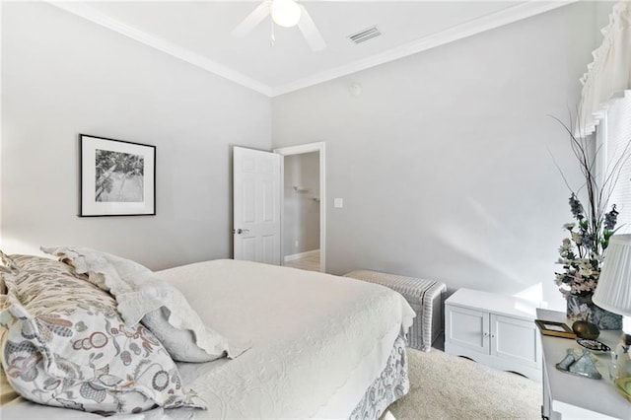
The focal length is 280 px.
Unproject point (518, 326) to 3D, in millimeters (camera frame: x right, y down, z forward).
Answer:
(1521, 877, 2068)

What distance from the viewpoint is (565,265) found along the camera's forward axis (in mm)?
1453

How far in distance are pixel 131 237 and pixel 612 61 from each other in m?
3.70

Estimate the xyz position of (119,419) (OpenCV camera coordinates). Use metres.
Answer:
(-0.44, 0.48, 0.62)

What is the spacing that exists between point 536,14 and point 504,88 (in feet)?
1.98

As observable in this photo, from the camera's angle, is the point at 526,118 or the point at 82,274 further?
the point at 526,118

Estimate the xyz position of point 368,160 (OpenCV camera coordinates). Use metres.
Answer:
(0.64, -0.61, 3.36)

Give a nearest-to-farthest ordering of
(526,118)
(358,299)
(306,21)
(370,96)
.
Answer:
(358,299)
(306,21)
(526,118)
(370,96)

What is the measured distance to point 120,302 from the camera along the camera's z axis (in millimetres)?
834

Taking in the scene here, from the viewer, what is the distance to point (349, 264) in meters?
3.52

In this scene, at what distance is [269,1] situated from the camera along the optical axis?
6.18ft

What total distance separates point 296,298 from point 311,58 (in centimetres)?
287

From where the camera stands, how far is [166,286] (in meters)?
0.92

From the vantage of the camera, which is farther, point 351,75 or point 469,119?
point 351,75

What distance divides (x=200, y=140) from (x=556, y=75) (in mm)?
3555

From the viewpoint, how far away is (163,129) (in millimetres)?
2982

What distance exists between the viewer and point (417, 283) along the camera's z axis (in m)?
2.68

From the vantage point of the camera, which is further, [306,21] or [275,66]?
[275,66]

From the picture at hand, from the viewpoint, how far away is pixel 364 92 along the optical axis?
3.38 m

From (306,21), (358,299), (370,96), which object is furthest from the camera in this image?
(370,96)

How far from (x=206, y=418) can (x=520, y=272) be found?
2708mm

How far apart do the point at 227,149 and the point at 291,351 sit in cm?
311

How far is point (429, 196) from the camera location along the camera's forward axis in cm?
294
